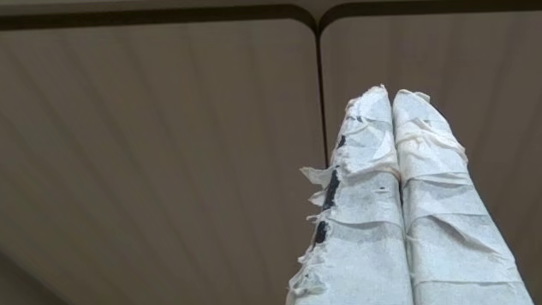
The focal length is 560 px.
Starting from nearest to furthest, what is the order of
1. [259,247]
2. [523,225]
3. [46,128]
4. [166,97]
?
[166,97] < [46,128] < [523,225] < [259,247]

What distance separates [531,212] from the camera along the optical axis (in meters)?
0.637

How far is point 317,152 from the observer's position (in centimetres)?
54.3

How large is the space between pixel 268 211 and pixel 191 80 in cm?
23.1

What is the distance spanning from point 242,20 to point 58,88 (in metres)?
0.175

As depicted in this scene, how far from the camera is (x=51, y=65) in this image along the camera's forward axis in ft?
1.500

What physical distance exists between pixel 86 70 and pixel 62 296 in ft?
1.844

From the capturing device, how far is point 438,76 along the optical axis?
17.52 inches

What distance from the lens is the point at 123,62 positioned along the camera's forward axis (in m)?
0.450

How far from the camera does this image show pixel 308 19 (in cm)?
40.7

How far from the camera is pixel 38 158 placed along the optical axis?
0.573 metres

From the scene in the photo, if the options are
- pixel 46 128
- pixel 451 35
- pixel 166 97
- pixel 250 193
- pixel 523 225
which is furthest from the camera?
pixel 523 225

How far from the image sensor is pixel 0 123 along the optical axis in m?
0.528

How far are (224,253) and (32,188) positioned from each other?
246mm

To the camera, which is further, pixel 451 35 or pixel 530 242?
pixel 530 242

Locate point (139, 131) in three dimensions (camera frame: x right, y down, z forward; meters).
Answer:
(-0.117, -0.020, 0.525)

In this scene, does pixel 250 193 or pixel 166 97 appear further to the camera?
pixel 250 193

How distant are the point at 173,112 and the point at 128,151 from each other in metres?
0.080

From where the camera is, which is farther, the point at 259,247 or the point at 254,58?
the point at 259,247

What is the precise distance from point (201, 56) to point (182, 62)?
0.055ft

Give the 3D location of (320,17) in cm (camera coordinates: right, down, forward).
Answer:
(3.7, -10.0, 41.1)

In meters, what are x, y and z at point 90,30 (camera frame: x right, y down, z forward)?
(-0.129, -0.089, 0.423)

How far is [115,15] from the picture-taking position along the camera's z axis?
16.49 inches
